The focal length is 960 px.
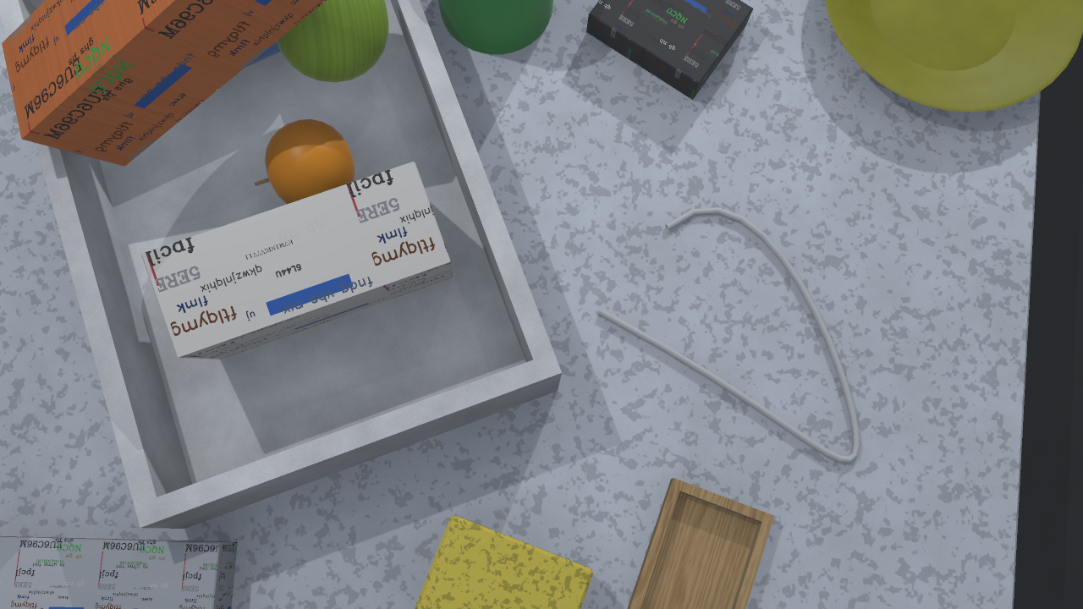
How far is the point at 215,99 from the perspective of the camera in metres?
0.696

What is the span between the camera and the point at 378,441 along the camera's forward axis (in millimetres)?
576

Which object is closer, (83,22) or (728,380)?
(83,22)

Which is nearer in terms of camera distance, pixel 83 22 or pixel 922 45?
pixel 83 22

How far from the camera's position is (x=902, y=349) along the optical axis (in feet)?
2.181

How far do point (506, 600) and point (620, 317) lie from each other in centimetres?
20.4

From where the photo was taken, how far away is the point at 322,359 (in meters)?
0.653

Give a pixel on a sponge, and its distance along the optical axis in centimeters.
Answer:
(499, 573), 58.6 centimeters

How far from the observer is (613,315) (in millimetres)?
664

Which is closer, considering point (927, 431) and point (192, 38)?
point (192, 38)

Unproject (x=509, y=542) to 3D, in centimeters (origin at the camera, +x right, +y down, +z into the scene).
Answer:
(-1.9, 14.6, 59.1)

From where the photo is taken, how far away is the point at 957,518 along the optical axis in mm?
639

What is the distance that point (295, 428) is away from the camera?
0.642 meters

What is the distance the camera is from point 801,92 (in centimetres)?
70.9

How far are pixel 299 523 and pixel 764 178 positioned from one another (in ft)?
1.311

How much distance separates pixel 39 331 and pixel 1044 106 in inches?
33.23

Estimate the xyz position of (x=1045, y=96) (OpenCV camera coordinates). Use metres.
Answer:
(0.454, -0.188, 0.868)
